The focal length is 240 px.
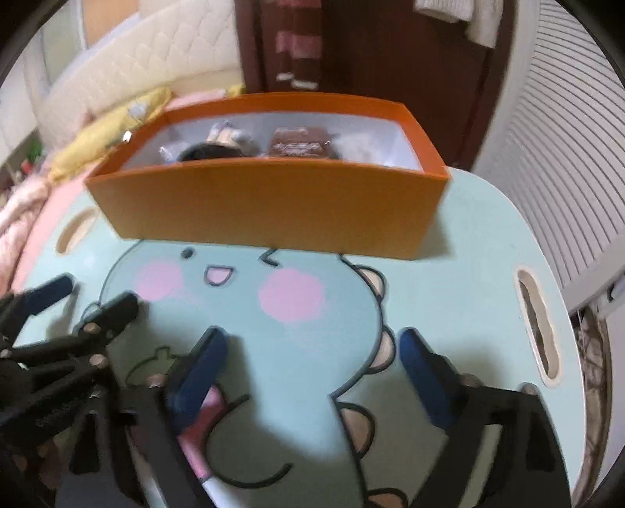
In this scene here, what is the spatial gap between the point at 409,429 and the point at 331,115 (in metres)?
0.235

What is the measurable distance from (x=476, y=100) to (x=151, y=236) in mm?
848

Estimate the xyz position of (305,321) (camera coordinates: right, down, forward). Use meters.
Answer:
(-0.004, 0.029, 0.126)

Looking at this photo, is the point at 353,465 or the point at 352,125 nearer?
the point at 353,465

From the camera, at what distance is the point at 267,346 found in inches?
4.61

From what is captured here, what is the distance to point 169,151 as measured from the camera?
0.188 metres

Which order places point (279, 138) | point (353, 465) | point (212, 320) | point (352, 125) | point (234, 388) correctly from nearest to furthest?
point (353, 465) → point (234, 388) → point (212, 320) → point (279, 138) → point (352, 125)

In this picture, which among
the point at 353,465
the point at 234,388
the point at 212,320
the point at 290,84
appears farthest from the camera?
the point at 290,84

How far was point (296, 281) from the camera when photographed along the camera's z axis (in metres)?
0.140

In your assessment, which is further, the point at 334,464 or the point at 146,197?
the point at 146,197

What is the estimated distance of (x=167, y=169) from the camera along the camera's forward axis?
4.05 inches

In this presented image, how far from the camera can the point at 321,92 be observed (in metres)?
0.604

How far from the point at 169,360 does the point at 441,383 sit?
131 millimetres

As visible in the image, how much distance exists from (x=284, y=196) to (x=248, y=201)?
0.065ft

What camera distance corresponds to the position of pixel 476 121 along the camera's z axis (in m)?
0.526

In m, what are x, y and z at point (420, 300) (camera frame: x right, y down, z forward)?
(0.063, 0.021, 0.132)

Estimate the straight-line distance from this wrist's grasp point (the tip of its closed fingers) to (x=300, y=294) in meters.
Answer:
0.023

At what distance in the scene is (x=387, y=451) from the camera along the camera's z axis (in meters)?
0.084

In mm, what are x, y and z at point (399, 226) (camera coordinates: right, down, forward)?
(48, -22, 127)

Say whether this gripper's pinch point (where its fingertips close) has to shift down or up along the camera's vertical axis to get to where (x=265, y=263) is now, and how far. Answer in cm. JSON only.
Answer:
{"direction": "up", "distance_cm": 3.8}

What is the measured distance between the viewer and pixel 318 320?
126mm

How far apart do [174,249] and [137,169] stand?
0.219 ft

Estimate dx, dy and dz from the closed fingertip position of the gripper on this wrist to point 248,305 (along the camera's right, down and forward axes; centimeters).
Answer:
(-3.7, -1.4, 0.1)

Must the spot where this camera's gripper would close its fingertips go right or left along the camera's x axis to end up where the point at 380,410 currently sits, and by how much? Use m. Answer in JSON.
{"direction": "right", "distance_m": 0.031}

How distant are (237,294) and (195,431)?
81 millimetres

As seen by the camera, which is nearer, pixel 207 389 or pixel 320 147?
pixel 207 389

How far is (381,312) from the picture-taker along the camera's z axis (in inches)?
5.06
